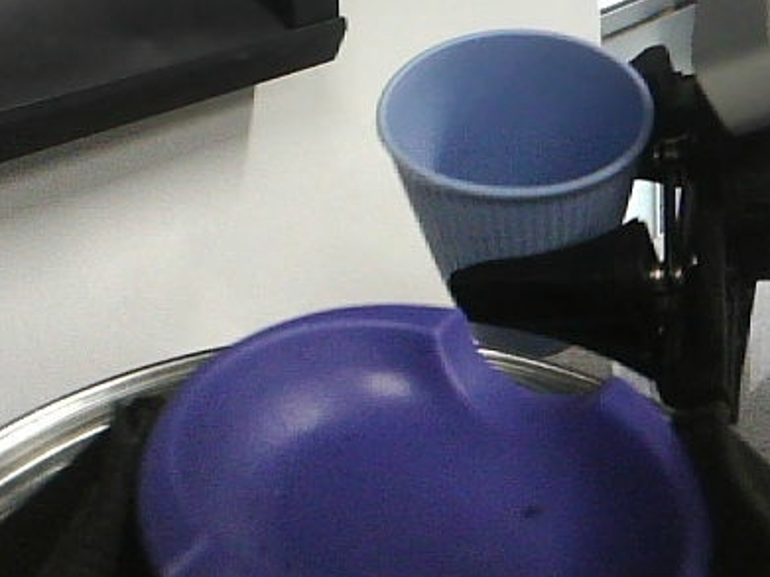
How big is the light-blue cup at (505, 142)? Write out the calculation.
Actual size ≈ 8.6 cm
Endpoints: (399, 170), (650, 105)
Size in pixels = √((650 - 399)² + (170 - 105)²) = 259 px
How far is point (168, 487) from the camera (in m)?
0.09
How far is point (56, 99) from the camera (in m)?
0.40
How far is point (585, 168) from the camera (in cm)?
35.8
